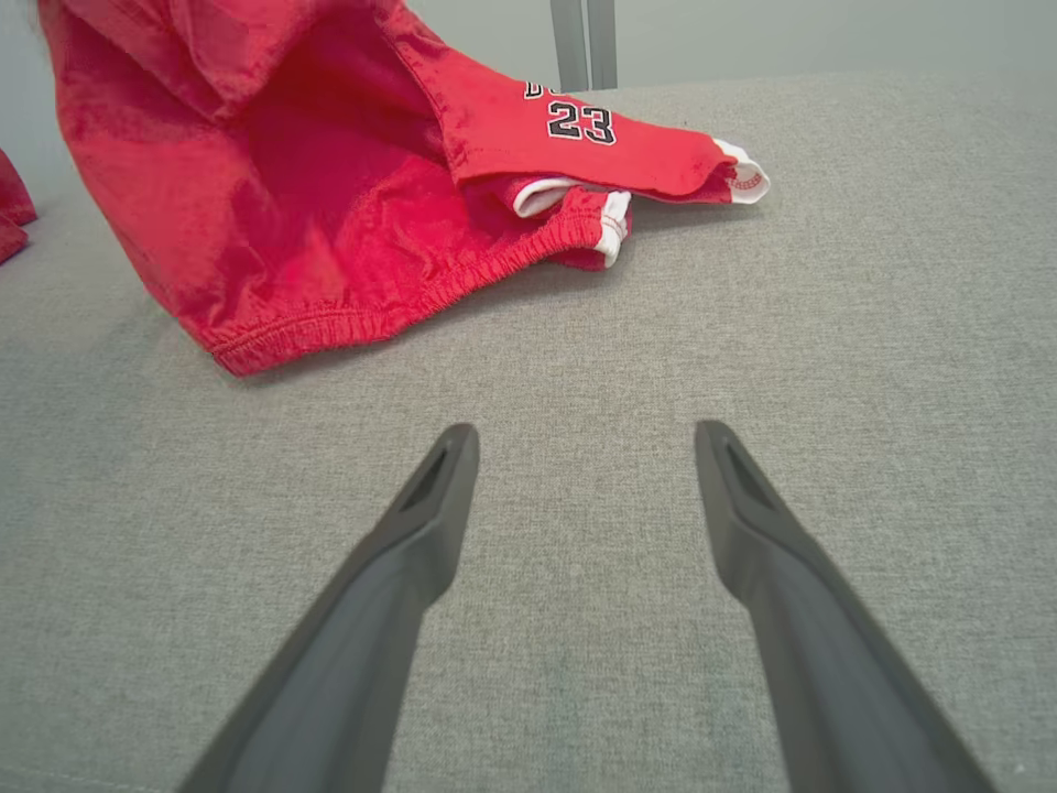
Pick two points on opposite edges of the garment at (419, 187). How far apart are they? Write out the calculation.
Actual span ≈ 30.5 cm
Opposite edges: (88, 187), (765, 187)
Span in pixels = 765 − 88 = 677 px
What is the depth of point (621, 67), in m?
0.688
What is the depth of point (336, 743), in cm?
5.7
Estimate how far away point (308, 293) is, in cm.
24.9
